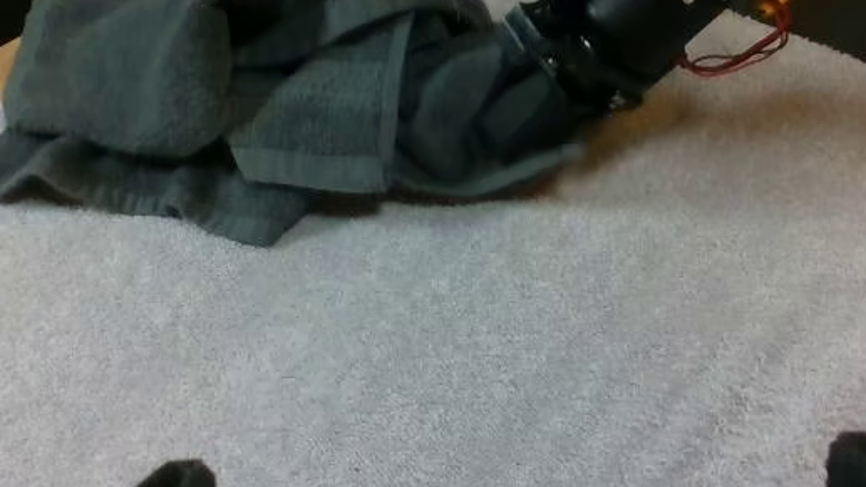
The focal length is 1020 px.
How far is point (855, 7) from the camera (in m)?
1.075
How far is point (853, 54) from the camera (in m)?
1.008
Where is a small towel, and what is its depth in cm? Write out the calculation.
Location: (263, 76)
Edge pixels: (28, 25), (576, 118)
Span in pixels = sqrt((576 - 28)**2 + (118 - 25)**2) = 556 px
Physical span ~ 33.0 cm
Distance = focal length * physical span / span in pixels = 1020 * 33.0 / 556 = 60.5 cm
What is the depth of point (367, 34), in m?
0.543
